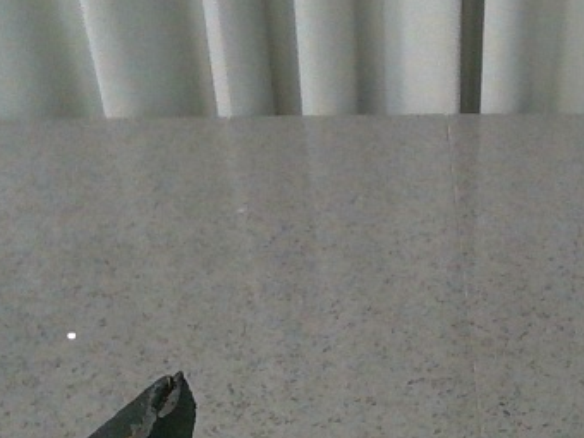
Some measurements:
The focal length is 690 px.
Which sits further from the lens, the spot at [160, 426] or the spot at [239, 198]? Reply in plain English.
Given the spot at [239, 198] and the spot at [160, 426], the farther one from the lens is the spot at [239, 198].

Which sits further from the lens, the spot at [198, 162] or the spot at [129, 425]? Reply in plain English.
Given the spot at [129, 425] and the spot at [198, 162], the farther one from the lens is the spot at [198, 162].

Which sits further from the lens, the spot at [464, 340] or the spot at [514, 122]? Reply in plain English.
Given the spot at [514, 122] and the spot at [464, 340], the farther one from the lens is the spot at [514, 122].

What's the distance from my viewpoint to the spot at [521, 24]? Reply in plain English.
The spot at [521, 24] is at a depth of 62.8 centimeters.

